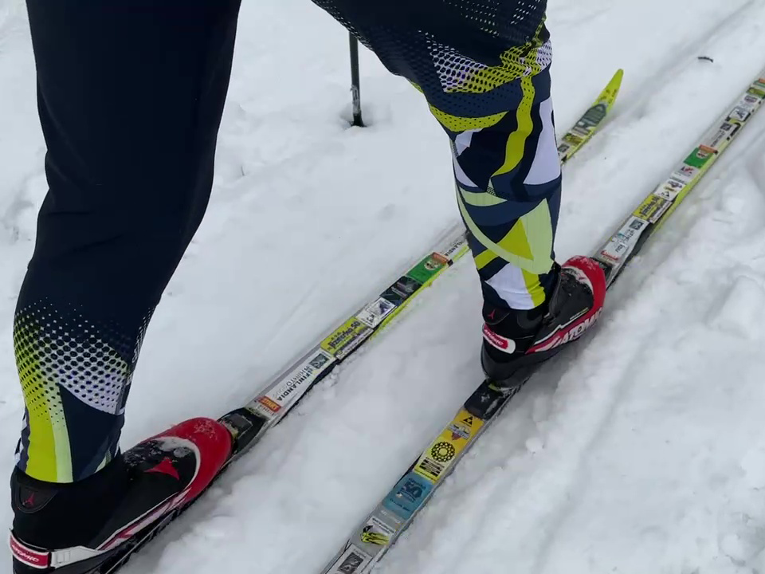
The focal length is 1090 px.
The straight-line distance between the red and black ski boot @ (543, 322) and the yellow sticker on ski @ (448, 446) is 0.8 ft.
